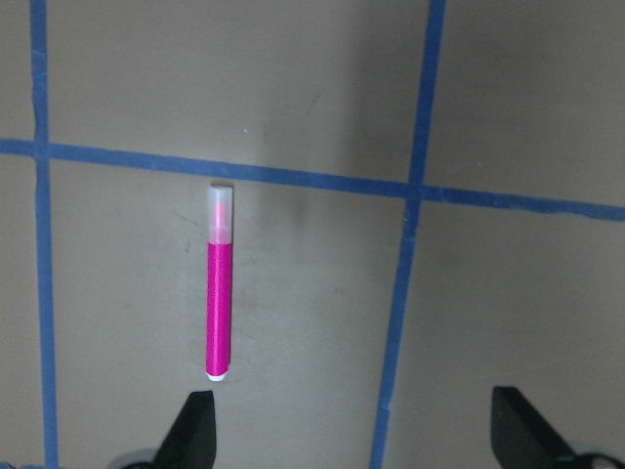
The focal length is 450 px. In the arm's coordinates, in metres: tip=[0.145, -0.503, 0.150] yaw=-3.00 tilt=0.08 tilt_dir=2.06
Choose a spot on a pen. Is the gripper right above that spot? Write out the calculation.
Pen: at (220, 194)
Where the gripper would land: (328, 278)
Offset right in the image: about -0.068 m
Offset up in the image: about 0.060 m
Image right, in the arm's axes = (cos(yaw), sin(yaw)) = (cos(-3.00), sin(-3.00)) = (-0.990, -0.141)
Image up, in the arm's axes = (-sin(yaw), cos(yaw)) = (0.141, -0.990)
Move = offset right * image right + offset up * image up = -0.068 * (-0.990, -0.141) + 0.060 * (0.141, -0.990) = (0.076, -0.050) m
Goal = tip + move = (0.145, -0.503) + (0.076, -0.050) = (0.221, -0.553) m
Distance to move = sqrt(0.076^2 + (-0.050)^2) = 0.091 m
Lined up (within 0.02 m)? 0.091 >= 0.02, so no
